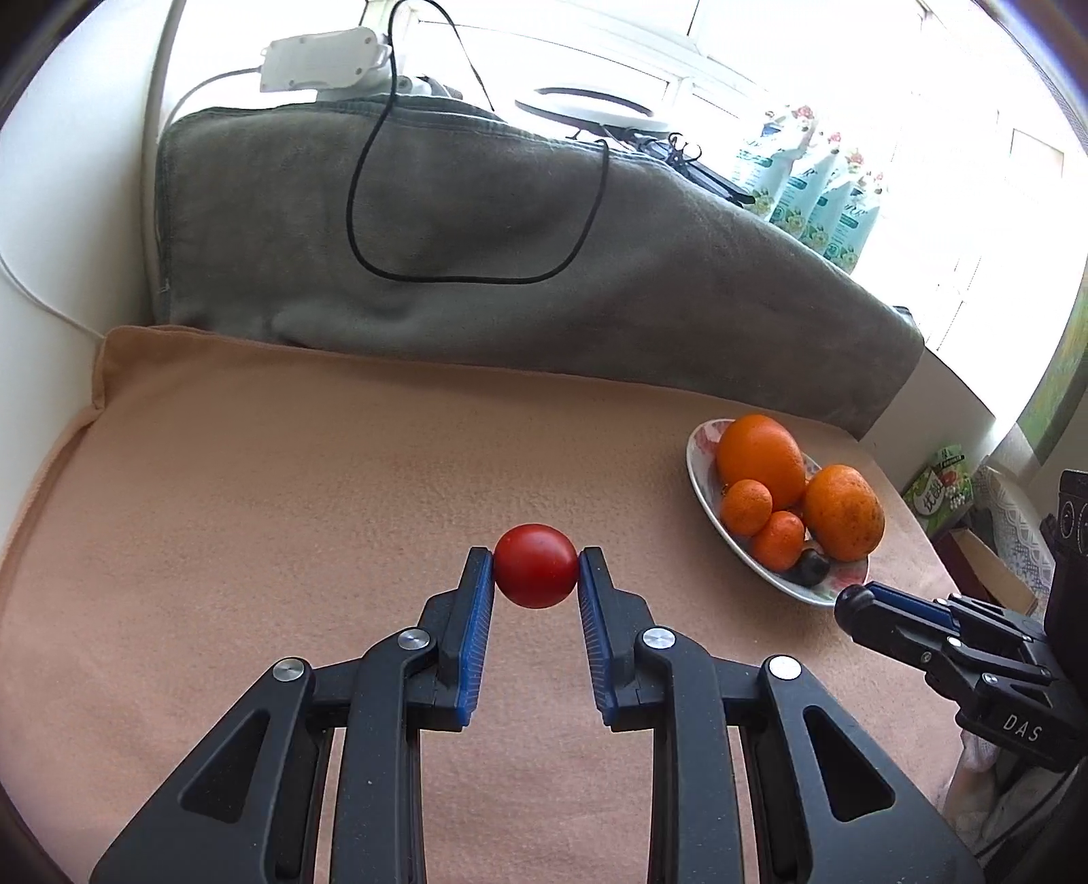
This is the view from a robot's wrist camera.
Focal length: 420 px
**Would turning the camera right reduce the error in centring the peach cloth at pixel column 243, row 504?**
No.

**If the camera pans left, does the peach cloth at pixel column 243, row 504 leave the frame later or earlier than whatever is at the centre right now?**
Later.

